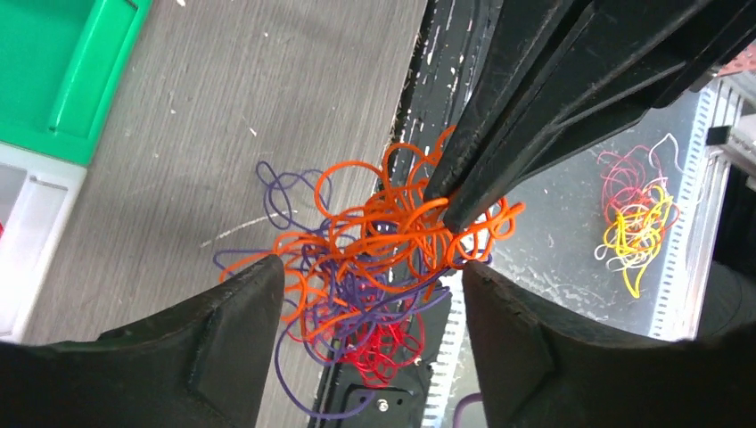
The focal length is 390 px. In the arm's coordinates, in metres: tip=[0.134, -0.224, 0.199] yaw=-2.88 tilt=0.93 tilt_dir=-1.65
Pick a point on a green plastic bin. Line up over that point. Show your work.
Green plastic bin: pixel (67, 37)
Where the gripper would land: (282, 234)
Gap right in the picture ≈ -0.141 m
Gap up in the picture ≈ 0.133 m
Picture right, in the arm's axes = (cos(yaw), sin(yaw)) = (cos(-2.88), sin(-2.88)) = (-0.966, -0.259)
Picture up, in the arm's axes = (-sin(yaw), cos(yaw)) = (0.259, -0.966)
Move = gap right × picture right + gap up × picture up = -0.141 × (-0.966, -0.259) + 0.133 × (0.259, -0.966) = (0.171, -0.092) m
New position = tip + move = (0.134, -0.224) + (0.171, -0.092) = (0.305, -0.316) m
Length of the move = √(0.171² + (-0.092)²) = 0.194 m
Lined up already (within 0.02 m)? 0.194 ≥ 0.02, so no
